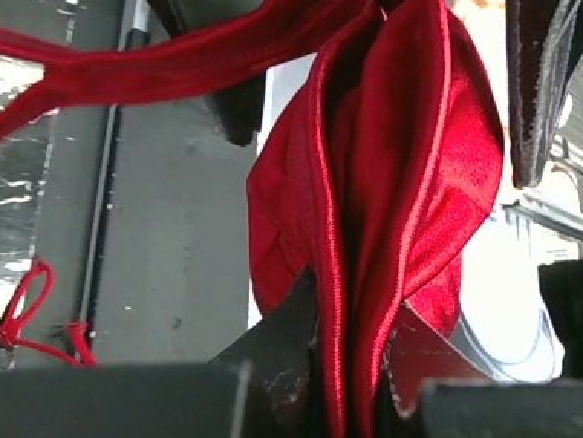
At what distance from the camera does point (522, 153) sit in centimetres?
13.6

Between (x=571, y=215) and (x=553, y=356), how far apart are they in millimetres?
244

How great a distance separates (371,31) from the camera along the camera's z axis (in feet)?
0.421

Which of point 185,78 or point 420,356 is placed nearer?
point 420,356

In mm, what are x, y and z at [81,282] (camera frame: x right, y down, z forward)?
(-135, 41, 408)

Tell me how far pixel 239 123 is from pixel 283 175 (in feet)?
0.173

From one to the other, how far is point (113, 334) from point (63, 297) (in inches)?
1.59

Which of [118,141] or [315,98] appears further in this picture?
[118,141]

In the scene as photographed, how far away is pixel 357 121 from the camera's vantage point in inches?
4.33

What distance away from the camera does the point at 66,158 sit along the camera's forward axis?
1.362 ft

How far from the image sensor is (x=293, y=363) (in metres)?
0.083

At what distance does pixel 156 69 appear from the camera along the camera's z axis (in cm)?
16.0

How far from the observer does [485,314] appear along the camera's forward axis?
24.55 inches

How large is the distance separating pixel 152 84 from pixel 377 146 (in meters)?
0.082

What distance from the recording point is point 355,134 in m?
0.108

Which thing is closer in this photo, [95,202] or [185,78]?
[185,78]

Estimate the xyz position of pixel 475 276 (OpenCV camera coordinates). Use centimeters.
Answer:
(19.7, 6.2, 62.7)

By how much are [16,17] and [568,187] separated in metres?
0.749

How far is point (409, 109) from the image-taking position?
10.8 centimetres

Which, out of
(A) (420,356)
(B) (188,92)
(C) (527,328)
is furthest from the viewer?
(C) (527,328)

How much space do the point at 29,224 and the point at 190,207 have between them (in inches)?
4.43

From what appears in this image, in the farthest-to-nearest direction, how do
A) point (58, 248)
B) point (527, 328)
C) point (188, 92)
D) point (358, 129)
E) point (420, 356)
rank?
1. point (527, 328)
2. point (58, 248)
3. point (188, 92)
4. point (358, 129)
5. point (420, 356)

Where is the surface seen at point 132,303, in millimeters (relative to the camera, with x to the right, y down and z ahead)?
(-107, 57, 423)
